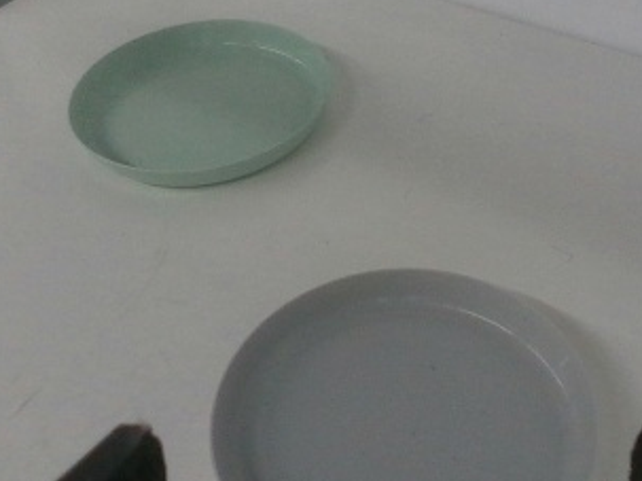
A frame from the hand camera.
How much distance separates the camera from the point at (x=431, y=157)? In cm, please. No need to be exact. Roughly 63 cm
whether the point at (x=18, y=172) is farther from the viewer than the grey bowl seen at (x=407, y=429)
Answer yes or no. Yes
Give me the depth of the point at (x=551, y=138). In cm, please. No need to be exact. Roughly 62 cm
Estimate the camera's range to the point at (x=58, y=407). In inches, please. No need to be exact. Roughly 20 in
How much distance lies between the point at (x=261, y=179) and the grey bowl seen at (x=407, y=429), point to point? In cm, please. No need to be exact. Roughly 22 cm
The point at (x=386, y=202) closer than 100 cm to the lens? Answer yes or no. Yes
